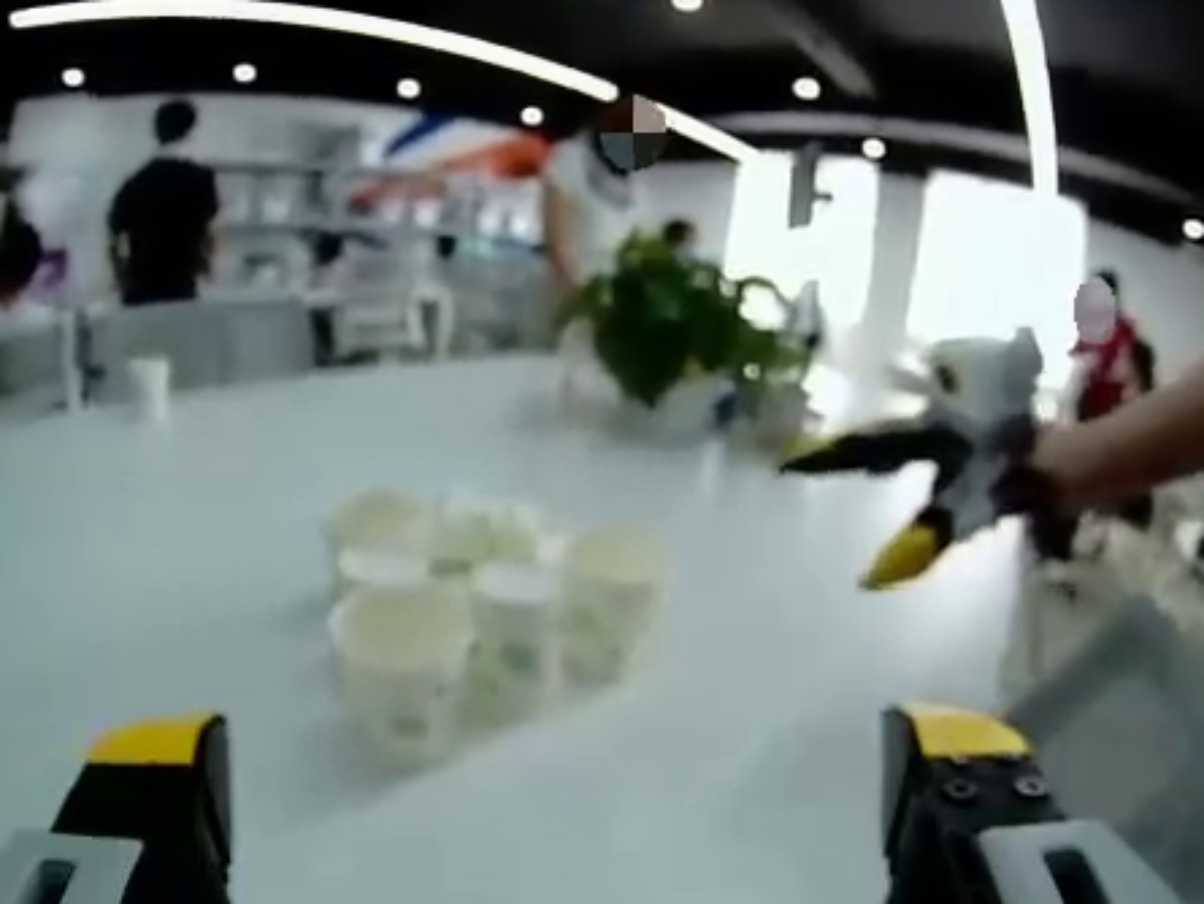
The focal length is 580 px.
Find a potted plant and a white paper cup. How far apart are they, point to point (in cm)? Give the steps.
Potted plant: at (677, 342), depth ≈ 79.6 cm
White paper cup: at (147, 374), depth ≈ 74.7 cm
Difference across the image ≈ 81.7 cm
Depth difference = 79.6 − 74.7 = 4.9 cm
Straight-line distance = √(difference across the image² + depth difference²) = √(81.7² + 4.9²) = 81.8 cm
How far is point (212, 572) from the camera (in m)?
0.42
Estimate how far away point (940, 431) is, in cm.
32.5
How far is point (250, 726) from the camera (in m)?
0.28
